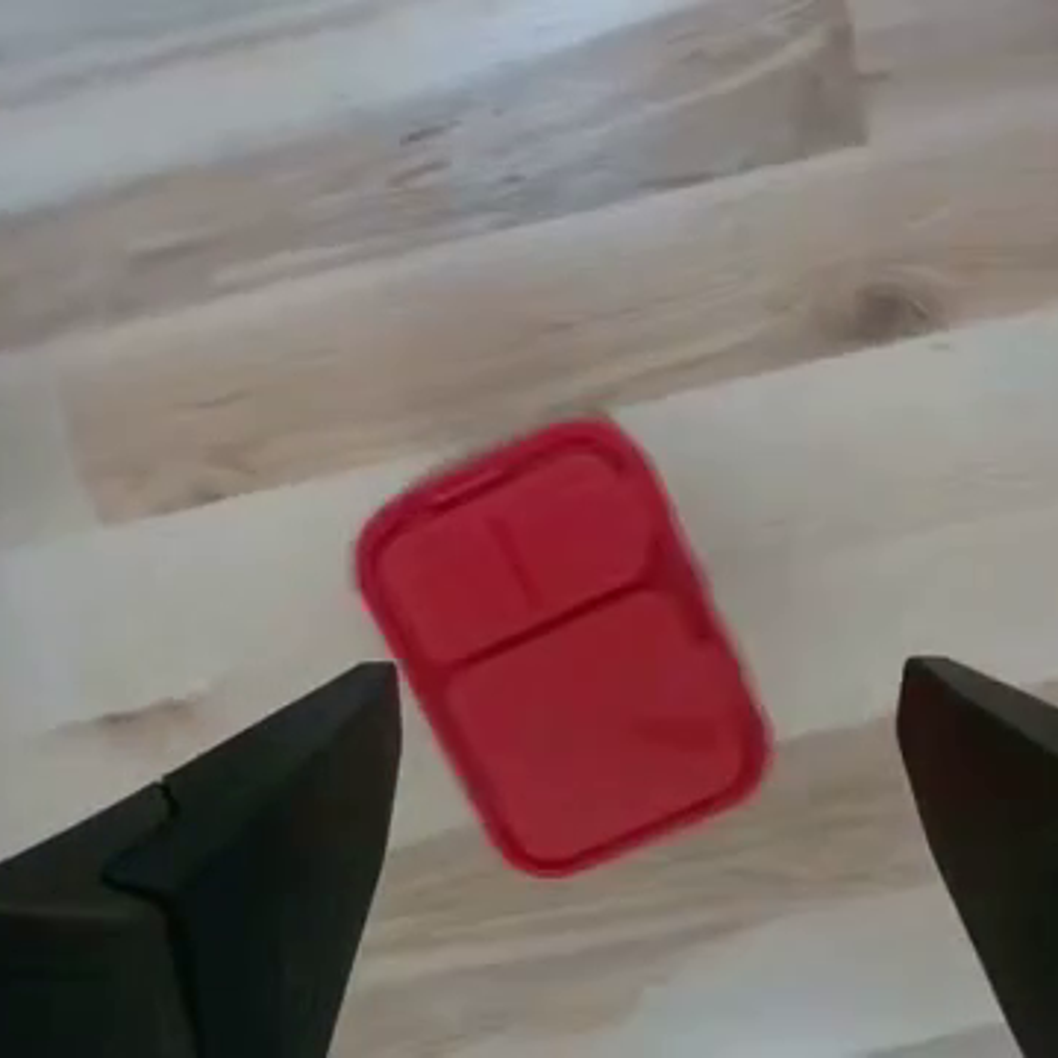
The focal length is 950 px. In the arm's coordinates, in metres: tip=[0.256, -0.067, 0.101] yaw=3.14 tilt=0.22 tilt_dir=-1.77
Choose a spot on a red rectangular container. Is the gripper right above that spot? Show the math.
Red rectangular container: at (565, 645)
Where the gripper would land: (637, 635)
Gap right in the picture: about -0.011 m
Gap up in the picture: about -0.001 m
Picture right, in the arm's axes = (cos(yaw), sin(yaw)) = (cos(3.14), sin(3.14)) = (-1.000, 0.002)
Picture up, in the arm's axes = (-sin(yaw), cos(yaw)) = (-0.002, -1.000)
Move = gap right * picture right + gap up * picture up = -0.011 * (-1.000, 0.002) + (-0.001) * (-0.002, -1.000) = (0.011, 0.001) m
Goal = tip + move = (0.256, -0.067) + (0.011, 0.001) = (0.267, -0.066) m
Distance to move = sqrt(0.011^2 + 0.001^2) = 0.011 m
Lined up (within 0.02 m)? 0.011 < 0.02, so yes
